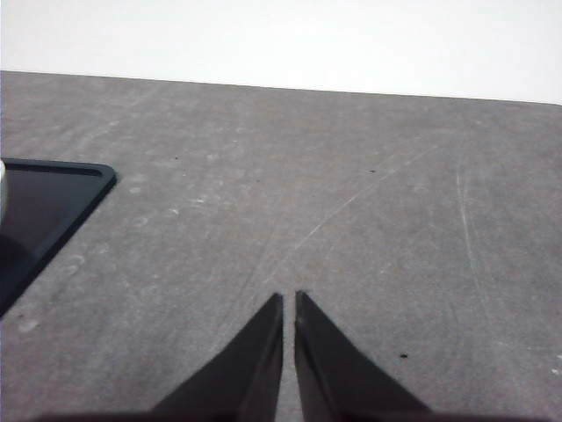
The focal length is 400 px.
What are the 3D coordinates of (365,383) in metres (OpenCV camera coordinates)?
(0.014, 0.033, 0.075)

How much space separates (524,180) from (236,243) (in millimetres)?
336

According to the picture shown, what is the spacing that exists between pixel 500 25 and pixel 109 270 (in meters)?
0.652

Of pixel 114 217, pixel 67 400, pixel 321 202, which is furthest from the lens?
pixel 321 202

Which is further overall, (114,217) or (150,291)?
(114,217)

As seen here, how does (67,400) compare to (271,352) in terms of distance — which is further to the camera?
(67,400)

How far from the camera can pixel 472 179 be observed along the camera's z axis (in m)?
0.447

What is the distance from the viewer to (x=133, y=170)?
0.432 meters

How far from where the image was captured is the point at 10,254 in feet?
1.003

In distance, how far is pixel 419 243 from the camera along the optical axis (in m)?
0.345

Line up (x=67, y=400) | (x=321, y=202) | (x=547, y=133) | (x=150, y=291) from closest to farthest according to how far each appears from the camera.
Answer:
1. (x=67, y=400)
2. (x=150, y=291)
3. (x=321, y=202)
4. (x=547, y=133)

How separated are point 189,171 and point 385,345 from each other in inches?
11.03

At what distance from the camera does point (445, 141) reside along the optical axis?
53.4 centimetres

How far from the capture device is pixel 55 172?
0.414m

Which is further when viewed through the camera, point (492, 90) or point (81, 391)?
point (492, 90)

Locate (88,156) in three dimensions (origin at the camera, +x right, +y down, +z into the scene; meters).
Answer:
(-0.229, -0.062, 0.456)

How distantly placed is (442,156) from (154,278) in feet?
1.211

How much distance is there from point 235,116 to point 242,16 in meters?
0.181

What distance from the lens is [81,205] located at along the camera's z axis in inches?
14.18

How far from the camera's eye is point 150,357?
241mm

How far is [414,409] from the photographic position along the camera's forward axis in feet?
0.222

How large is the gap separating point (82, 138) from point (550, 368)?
0.520 m

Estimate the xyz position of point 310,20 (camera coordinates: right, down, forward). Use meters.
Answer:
(0.035, -0.300, 0.634)
